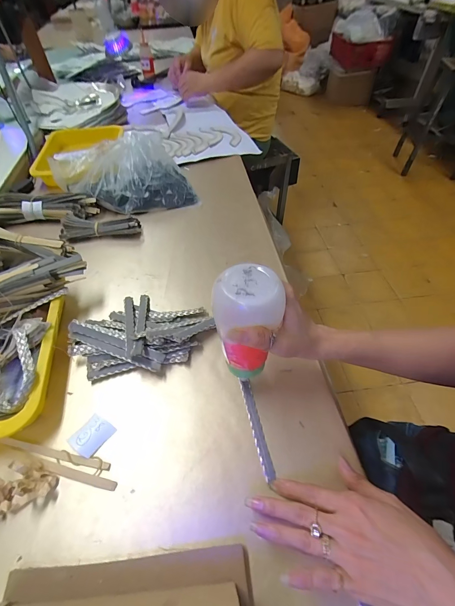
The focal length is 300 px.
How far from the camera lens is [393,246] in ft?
5.171

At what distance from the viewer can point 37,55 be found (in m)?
0.904

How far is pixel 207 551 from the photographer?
264 millimetres

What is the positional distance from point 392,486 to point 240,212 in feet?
1.609

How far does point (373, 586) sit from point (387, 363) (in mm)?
204

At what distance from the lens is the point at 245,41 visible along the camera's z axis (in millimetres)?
857

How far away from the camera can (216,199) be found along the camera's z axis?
624 mm

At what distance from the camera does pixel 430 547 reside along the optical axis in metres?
0.228

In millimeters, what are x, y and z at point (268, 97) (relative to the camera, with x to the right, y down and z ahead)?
(137, -685, 1006)

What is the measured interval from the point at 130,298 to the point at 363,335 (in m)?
0.333

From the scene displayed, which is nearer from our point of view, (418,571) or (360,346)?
(418,571)

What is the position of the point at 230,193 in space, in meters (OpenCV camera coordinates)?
(0.006, -0.233, 0.637)

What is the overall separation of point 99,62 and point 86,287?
3.596ft

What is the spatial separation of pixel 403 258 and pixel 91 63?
1601mm

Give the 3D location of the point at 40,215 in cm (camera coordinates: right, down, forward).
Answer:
(-36.5, -17.0, 57.9)

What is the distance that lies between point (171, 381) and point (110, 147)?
0.520 metres

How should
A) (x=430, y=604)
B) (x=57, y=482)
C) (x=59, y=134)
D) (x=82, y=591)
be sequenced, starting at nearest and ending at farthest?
1. (x=430, y=604)
2. (x=82, y=591)
3. (x=57, y=482)
4. (x=59, y=134)

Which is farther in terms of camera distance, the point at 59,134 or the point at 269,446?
the point at 59,134

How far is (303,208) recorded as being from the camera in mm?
1708

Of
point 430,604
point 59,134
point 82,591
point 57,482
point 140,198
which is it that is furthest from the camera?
point 59,134

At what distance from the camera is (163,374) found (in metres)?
0.386

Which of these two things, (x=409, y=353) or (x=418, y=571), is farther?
(x=409, y=353)

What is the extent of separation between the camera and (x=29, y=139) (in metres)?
0.733
